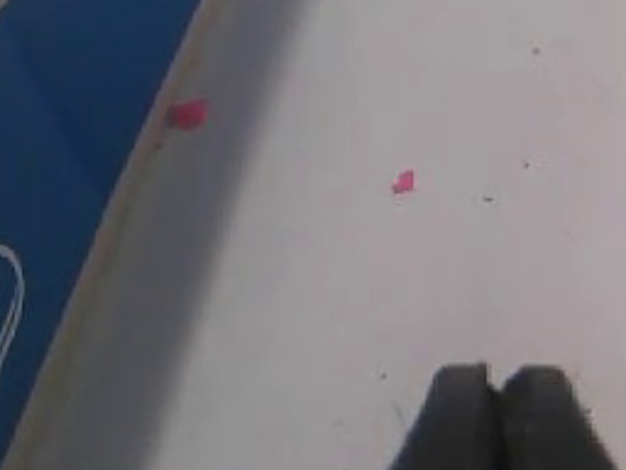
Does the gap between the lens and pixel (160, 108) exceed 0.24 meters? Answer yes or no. yes
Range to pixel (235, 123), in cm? 37.5 centimeters
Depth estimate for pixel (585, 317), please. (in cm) 28.6 centimeters
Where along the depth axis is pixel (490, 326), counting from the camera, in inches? 11.5 inches
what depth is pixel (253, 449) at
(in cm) 29.0 centimeters
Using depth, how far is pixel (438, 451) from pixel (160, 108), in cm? 29.7 centimeters
